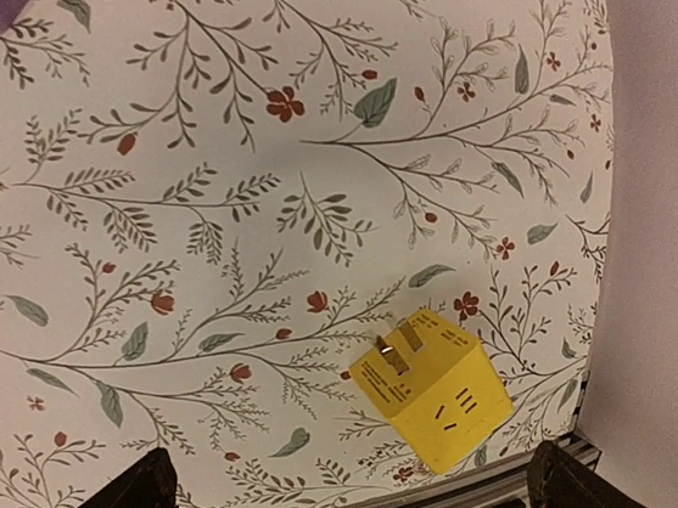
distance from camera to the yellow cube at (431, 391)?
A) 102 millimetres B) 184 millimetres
B) 184 millimetres

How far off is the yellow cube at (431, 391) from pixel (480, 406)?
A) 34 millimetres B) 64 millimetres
A) 34 millimetres

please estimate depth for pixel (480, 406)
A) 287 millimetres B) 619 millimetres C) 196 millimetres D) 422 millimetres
C) 196 millimetres

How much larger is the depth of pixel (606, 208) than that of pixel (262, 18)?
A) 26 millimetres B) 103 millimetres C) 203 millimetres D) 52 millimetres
B) 103 millimetres

